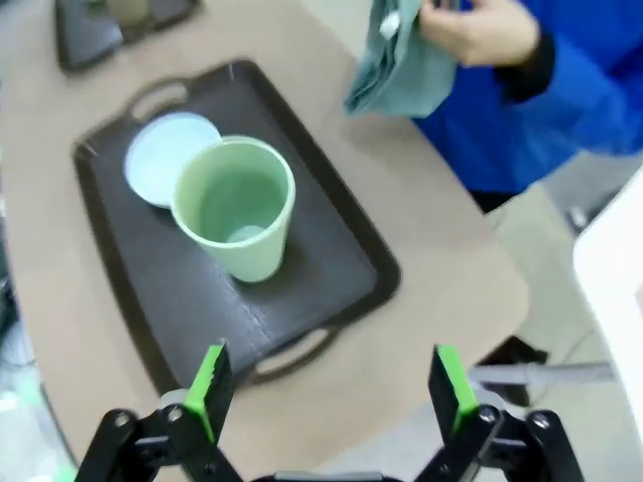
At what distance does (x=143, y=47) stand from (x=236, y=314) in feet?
1.568

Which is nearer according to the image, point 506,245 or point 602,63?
point 602,63

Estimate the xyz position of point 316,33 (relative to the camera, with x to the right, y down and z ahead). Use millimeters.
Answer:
(-15, -352, 523)

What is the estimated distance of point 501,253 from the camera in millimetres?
432

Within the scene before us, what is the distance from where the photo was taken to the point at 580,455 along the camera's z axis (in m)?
1.174

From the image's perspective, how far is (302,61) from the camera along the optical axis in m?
0.500

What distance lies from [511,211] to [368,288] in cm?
133.6

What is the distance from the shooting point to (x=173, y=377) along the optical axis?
13.74 inches

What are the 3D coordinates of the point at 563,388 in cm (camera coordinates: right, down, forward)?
(103.0, 60.3, 126.9)

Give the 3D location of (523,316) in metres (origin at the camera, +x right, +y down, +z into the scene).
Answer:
(0.251, 0.085, 0.410)

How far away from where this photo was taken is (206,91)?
0.466 meters

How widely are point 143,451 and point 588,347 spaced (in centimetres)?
179.2

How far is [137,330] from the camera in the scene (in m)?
0.346

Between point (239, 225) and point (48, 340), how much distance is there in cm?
28.9

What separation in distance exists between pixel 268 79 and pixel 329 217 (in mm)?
207

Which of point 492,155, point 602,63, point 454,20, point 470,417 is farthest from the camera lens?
point 492,155

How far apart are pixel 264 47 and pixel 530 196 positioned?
4.760 feet

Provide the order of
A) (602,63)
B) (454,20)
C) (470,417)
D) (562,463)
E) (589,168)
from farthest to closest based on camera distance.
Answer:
(589,168) → (602,63) → (454,20) → (470,417) → (562,463)

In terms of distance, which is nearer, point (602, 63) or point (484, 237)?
point (602, 63)

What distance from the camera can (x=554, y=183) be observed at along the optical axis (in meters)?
1.508

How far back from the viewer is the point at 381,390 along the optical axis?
371 mm

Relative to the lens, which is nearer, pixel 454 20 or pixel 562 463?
pixel 562 463

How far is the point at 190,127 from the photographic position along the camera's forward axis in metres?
0.383
